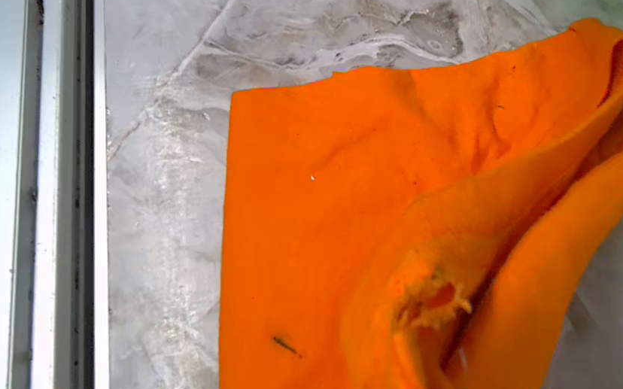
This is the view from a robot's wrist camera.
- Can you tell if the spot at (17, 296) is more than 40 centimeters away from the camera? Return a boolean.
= false
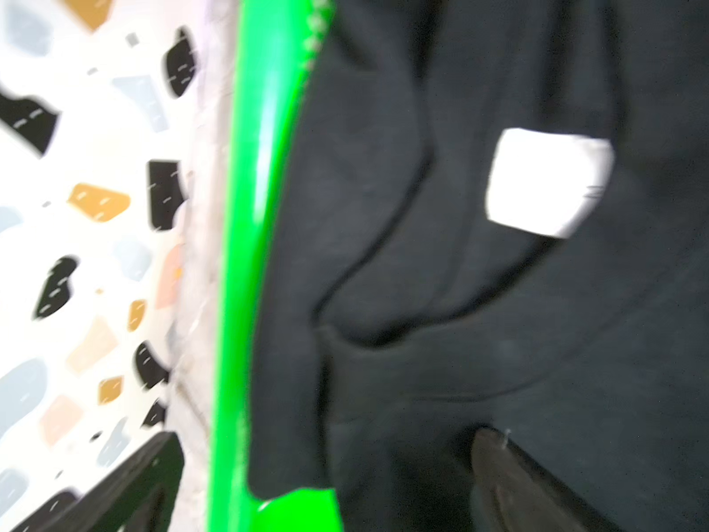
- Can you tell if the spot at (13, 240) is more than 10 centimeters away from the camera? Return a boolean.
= true
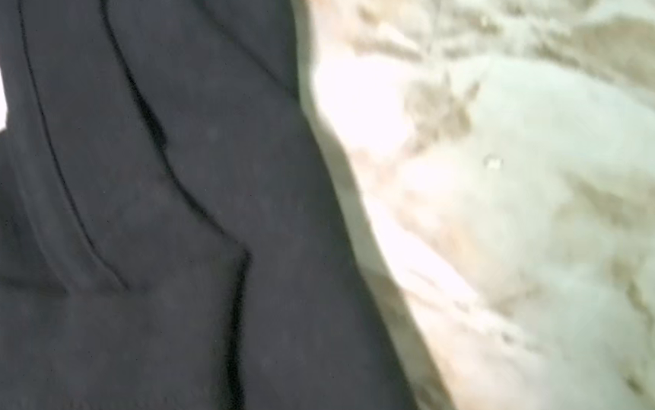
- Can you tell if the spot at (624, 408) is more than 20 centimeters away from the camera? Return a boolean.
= false
